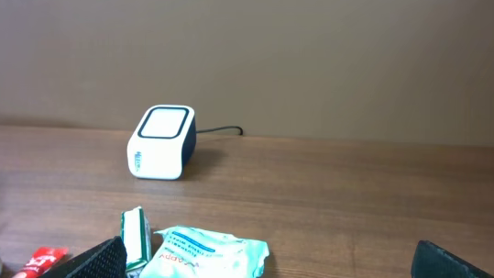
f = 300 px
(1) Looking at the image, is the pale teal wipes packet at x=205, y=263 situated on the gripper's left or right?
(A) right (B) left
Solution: B
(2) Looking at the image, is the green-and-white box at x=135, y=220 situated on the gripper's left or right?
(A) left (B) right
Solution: A
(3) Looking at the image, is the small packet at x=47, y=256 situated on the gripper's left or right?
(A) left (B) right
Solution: A
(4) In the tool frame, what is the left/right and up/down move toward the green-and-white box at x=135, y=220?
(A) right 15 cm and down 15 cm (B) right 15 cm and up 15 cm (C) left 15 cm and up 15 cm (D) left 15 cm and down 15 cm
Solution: D
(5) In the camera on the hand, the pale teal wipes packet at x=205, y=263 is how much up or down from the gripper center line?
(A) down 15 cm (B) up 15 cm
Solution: A
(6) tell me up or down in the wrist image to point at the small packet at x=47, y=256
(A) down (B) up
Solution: A
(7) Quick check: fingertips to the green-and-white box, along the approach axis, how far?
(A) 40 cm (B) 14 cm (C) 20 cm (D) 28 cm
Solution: C
